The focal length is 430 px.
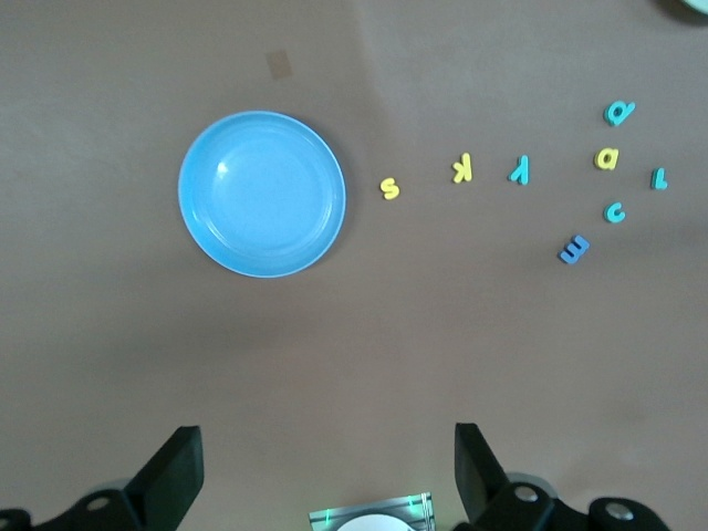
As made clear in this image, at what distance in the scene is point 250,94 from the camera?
502 millimetres

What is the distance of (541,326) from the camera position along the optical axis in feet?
1.966

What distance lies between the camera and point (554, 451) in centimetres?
65.6

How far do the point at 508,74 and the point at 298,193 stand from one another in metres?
0.290

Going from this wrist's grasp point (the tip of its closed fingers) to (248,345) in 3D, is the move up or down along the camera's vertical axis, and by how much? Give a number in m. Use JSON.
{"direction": "down", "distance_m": 0.041}

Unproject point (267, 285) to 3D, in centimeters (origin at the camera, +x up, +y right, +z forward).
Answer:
(-2.1, -11.9, 56.5)

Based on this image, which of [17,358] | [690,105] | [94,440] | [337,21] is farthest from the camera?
[94,440]

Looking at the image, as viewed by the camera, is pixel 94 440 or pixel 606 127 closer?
pixel 606 127

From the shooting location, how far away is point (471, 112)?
1.704ft

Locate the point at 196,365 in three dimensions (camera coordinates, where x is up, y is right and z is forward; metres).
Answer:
(-0.132, -0.223, 0.590)

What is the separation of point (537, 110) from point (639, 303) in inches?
12.19

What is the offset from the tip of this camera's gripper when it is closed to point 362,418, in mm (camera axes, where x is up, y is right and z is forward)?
(-154, 17, 460)

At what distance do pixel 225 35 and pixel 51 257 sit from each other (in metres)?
0.351

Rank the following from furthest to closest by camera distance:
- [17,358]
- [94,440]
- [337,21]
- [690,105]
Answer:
[94,440] > [17,358] > [690,105] > [337,21]

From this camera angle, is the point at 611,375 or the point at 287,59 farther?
the point at 611,375

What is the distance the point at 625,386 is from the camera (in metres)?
0.631

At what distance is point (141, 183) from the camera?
523 millimetres

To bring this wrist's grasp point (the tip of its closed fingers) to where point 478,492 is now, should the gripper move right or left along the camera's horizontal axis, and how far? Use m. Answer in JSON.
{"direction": "right", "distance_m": 0.044}

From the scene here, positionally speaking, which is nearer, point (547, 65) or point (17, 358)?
point (547, 65)

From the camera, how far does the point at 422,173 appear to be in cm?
53.6

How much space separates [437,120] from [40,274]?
54.0cm

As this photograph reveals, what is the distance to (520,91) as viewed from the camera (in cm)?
51.5

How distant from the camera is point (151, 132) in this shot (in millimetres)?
508

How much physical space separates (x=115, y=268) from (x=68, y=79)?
0.743 ft

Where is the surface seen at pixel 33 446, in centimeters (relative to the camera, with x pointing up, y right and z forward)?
(-25.3, -46.6, 61.2)

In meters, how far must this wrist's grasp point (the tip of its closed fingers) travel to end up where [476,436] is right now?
0.057

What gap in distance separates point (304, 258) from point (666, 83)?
1.619 ft
